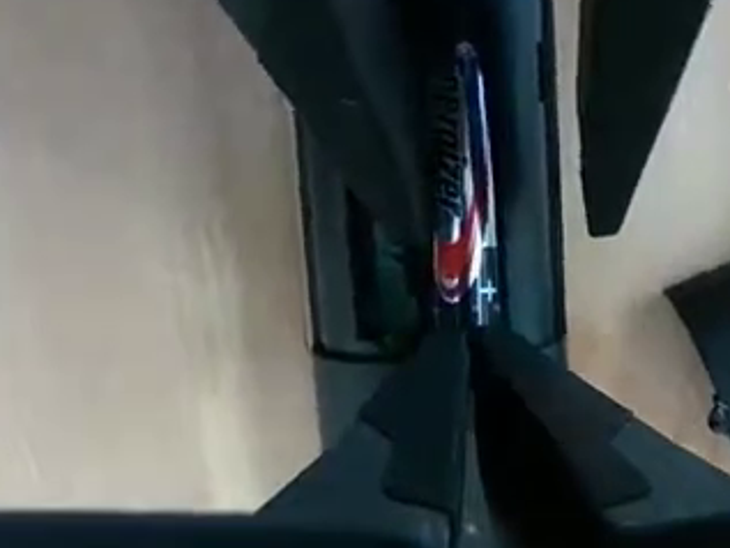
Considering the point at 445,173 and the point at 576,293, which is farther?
the point at 576,293

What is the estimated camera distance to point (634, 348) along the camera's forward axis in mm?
129

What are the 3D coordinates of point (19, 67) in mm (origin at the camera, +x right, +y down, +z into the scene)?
(-61, -36, 133)

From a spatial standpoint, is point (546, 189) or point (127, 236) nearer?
point (546, 189)

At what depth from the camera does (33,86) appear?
0.437 feet

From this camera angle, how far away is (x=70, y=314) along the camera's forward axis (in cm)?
14.0

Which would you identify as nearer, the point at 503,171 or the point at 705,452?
the point at 503,171

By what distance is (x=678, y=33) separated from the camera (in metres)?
0.07

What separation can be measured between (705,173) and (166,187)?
93 mm

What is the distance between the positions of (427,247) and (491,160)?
0.053ft

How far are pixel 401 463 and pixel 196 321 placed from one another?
8.0 cm

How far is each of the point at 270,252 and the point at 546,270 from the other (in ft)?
0.16

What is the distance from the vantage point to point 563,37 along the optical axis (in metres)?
0.12

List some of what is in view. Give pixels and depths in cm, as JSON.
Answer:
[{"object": "silver-and-red battery", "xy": [461, 196], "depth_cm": 10.6}]

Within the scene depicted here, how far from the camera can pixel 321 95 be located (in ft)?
0.29

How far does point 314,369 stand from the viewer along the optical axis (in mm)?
125

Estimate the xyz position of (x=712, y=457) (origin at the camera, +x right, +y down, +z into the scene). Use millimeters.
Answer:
(62, 33, 131)

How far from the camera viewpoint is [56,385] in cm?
14.3
